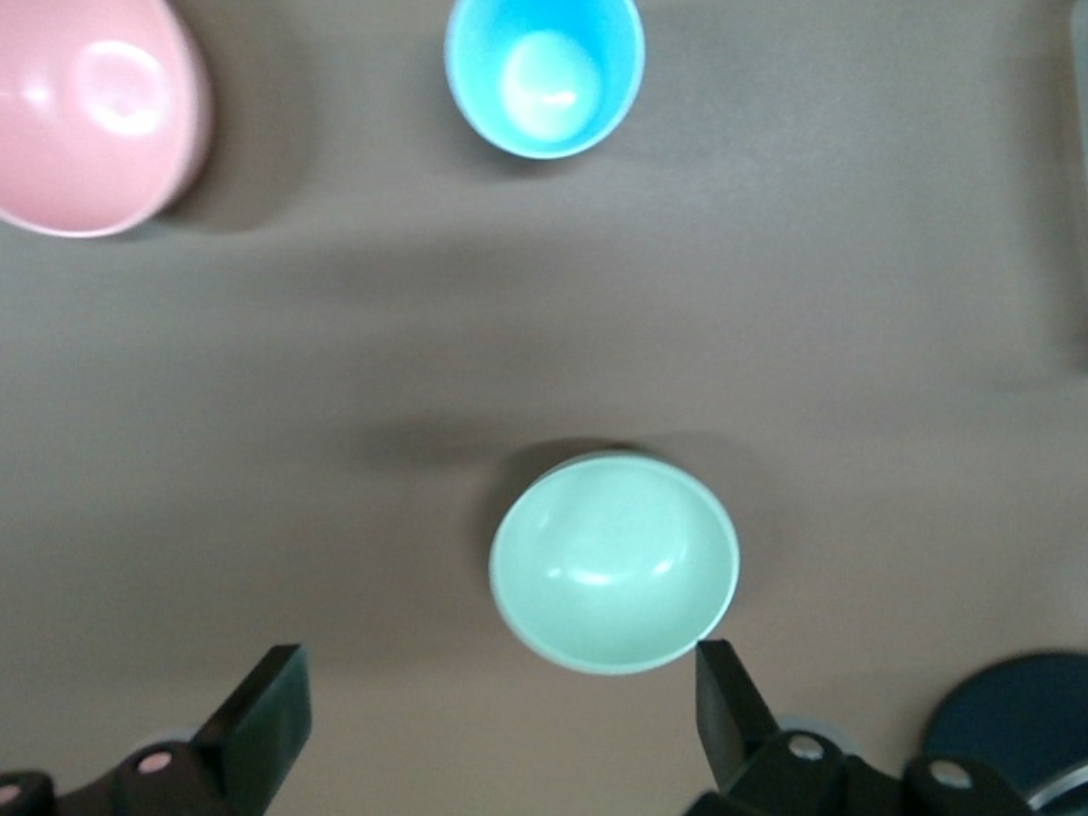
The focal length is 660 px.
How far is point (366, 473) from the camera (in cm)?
40.3
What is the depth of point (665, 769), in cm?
47.0
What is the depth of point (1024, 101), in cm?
32.6
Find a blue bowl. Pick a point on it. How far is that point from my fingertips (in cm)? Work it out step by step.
Where the fingertips would meet: at (504, 650), depth: about 16.4 cm
Blue bowl: at (617, 553), depth: about 41.1 cm
Forward = object depth - fingertip depth = 41.1 - 16.4 = 24.7 cm
Right of the fingertips: about 5.4 cm
Down from the fingertips: about 2.9 cm
Distance = sqrt(forward^2 + right^2 + down^2) = sqrt(24.7^2 + 5.4^2 + 2.9^2) = 25.4 cm
